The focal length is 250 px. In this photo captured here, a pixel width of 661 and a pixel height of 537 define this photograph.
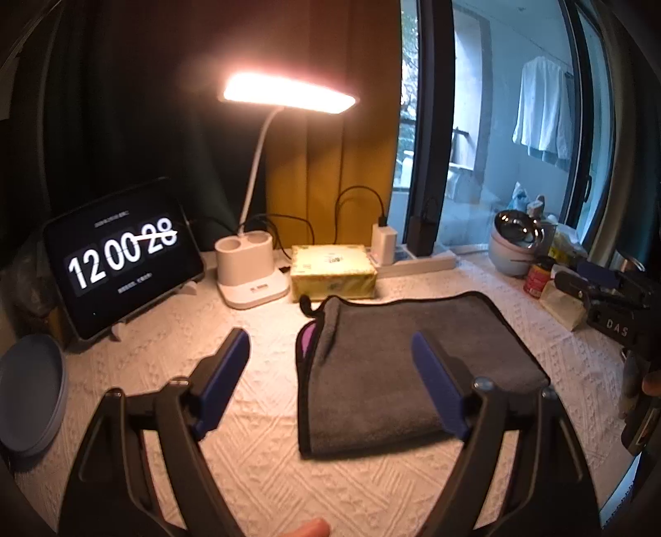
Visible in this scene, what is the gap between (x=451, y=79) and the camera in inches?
16.48

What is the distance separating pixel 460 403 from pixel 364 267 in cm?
29.8

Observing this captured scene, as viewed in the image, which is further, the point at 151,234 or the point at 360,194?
the point at 360,194

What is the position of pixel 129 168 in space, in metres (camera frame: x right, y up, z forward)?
(-0.357, 0.178, 0.321)

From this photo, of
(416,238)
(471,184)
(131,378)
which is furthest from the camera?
(471,184)

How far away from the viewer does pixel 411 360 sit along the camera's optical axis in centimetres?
26.1

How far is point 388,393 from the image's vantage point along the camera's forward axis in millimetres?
221

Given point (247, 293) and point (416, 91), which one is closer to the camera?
point (247, 293)

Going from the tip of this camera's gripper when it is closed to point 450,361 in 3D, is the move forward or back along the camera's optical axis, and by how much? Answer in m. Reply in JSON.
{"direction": "back", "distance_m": 0.047}

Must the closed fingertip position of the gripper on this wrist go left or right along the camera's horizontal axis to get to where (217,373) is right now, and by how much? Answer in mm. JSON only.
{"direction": "left", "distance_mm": 39}

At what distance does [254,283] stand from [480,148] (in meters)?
2.343

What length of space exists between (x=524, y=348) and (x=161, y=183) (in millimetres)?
602

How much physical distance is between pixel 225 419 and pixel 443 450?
208mm

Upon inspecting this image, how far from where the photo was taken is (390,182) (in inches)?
16.53

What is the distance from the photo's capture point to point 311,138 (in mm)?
369

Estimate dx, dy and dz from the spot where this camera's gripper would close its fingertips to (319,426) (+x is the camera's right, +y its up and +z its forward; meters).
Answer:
(-0.007, -0.100, 0.056)

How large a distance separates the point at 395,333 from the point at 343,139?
12.25 inches

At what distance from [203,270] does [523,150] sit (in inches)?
93.46

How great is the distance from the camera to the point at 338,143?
1.240 feet

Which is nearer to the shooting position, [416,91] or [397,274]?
[397,274]

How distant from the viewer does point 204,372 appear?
0.253 feet

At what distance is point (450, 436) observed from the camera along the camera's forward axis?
183 millimetres

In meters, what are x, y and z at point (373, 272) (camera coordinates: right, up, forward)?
(0.062, -0.007, 0.352)

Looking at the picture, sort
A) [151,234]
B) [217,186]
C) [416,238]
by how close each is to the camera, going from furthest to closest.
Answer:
[416,238] > [217,186] > [151,234]

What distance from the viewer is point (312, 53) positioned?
0.907 ft

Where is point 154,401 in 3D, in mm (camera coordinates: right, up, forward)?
(-58, -44, 60)

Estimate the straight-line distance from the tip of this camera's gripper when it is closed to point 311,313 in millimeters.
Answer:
210
